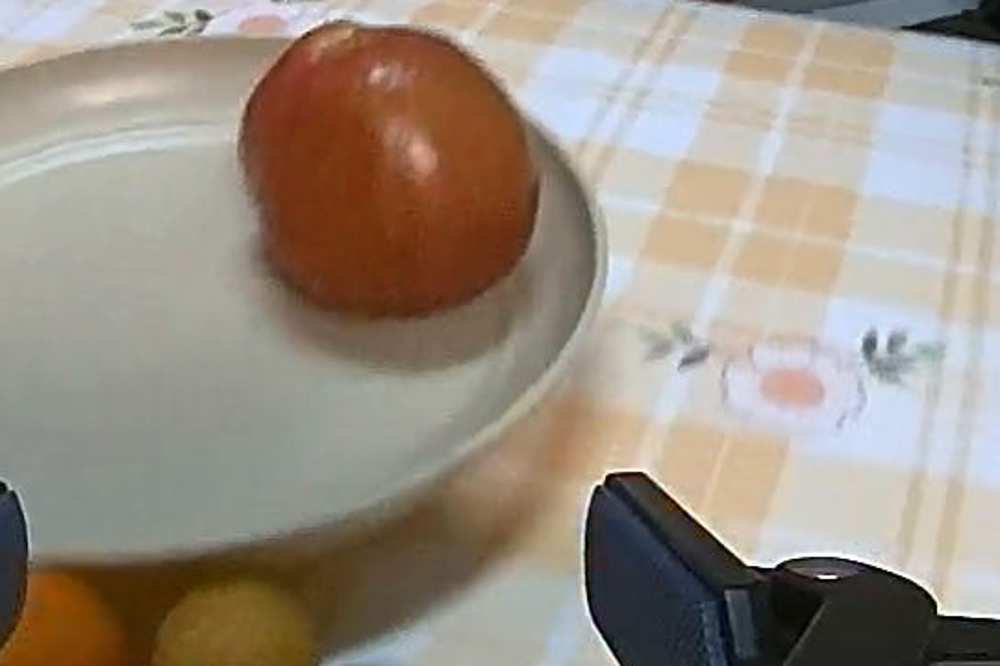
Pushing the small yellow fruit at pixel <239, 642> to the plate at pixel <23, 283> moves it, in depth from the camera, farther
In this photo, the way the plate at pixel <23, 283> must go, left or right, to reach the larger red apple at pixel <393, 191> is right.
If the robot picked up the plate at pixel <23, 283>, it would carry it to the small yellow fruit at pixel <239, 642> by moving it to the right in the frame.
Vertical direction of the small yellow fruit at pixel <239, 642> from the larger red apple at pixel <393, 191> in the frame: down
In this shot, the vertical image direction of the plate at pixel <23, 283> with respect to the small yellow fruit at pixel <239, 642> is up.
